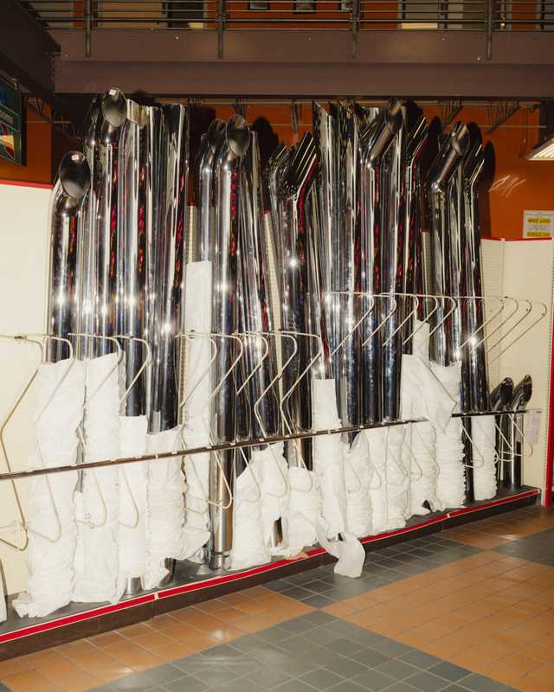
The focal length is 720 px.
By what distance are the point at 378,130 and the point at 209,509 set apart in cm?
225

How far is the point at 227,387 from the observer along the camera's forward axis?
344 cm

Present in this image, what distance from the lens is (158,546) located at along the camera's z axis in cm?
313

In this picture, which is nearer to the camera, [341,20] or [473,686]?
[473,686]

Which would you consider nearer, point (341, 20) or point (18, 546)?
point (18, 546)

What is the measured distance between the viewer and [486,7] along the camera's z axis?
5324 mm

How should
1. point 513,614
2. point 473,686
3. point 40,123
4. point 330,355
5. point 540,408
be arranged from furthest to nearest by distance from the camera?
point 40,123
point 540,408
point 330,355
point 513,614
point 473,686

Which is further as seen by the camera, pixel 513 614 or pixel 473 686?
pixel 513 614

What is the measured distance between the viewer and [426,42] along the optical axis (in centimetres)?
536

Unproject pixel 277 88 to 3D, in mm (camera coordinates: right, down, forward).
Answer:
(3, -1952, 5449)

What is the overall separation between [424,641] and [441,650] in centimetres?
10

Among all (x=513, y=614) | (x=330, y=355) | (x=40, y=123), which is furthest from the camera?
(x=40, y=123)

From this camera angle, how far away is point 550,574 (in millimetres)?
3740

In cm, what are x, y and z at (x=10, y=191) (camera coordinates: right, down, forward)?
(-105, -61, 284)

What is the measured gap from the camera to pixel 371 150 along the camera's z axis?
4016 millimetres

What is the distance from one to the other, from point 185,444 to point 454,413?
1858 mm

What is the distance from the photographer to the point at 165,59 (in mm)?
5367

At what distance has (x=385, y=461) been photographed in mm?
4023

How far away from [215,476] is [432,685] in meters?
1.37

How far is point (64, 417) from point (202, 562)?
1.21 meters

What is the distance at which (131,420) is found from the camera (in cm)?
304

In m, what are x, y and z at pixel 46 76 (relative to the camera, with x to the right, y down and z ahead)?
(-1.74, -2.03, 5.42)

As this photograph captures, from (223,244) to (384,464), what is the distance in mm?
1554
